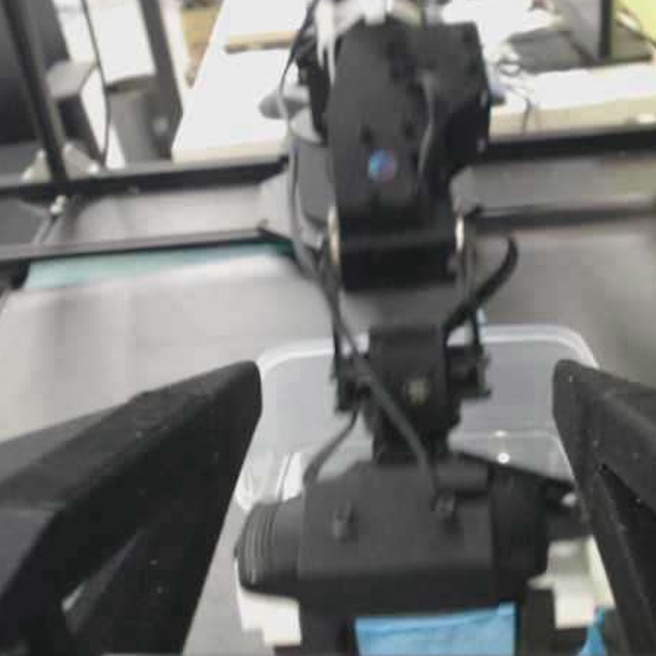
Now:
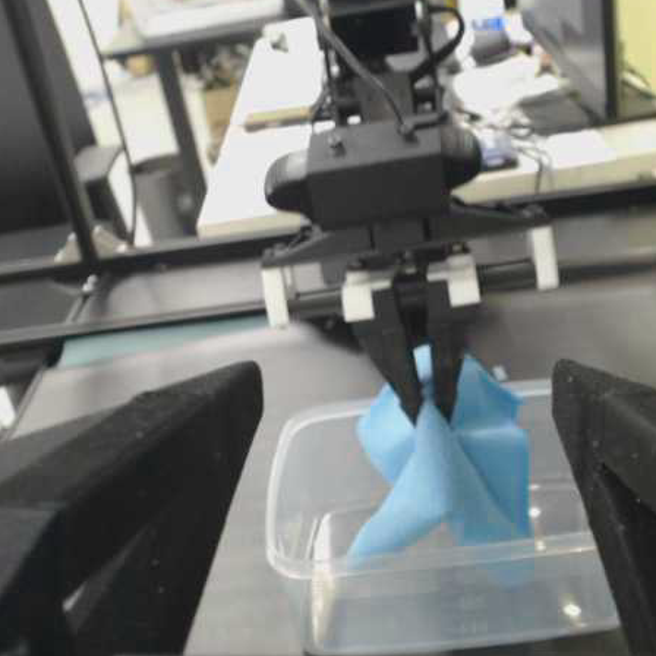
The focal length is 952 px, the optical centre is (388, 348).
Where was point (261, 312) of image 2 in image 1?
[236, 242]
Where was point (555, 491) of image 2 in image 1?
[525, 439]
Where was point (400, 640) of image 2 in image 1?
hidden
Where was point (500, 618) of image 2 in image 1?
hidden
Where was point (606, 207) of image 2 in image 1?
[595, 150]
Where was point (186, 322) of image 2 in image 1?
[159, 250]
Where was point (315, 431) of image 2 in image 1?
[290, 368]
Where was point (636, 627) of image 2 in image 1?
on the gripper
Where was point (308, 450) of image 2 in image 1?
[281, 387]
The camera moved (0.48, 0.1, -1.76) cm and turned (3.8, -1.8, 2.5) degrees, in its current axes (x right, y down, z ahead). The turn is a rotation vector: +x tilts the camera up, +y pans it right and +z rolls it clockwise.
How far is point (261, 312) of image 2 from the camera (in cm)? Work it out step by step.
In image 1: (236, 242)
Lens distortion: small
With the camera's turn undone = (236, 242) rotated by (-3.8, 1.8, -2.5) degrees = (264, 312)
Shift in x = 264 - 261 = 3 px, too small to triangulate
Depth ≈ 83.5 cm
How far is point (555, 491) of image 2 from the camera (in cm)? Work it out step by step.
In image 1: (525, 439)
Lens distortion: small
With the camera's turn undone = (525, 439) rotated by (-3.8, 1.8, -2.5) degrees = (562, 497)
Shift in x = 562 - 555 = 7 px, too small to triangulate
Depth ≈ 58.9 cm
